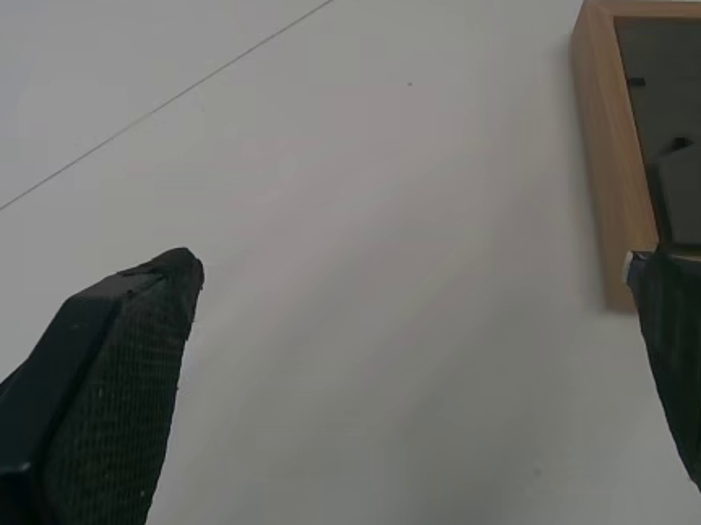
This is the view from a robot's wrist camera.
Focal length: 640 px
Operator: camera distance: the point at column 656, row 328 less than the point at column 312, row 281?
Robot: yes
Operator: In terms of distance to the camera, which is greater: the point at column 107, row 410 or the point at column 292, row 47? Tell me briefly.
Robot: the point at column 292, row 47
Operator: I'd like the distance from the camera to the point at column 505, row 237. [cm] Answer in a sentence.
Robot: It's about 20.6cm away.
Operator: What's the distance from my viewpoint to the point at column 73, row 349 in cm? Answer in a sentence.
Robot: That's 6.8cm.
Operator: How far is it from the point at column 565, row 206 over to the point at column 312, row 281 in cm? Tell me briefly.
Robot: roughly 8.7cm
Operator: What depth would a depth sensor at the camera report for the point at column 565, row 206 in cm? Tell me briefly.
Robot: 21.0cm or so.
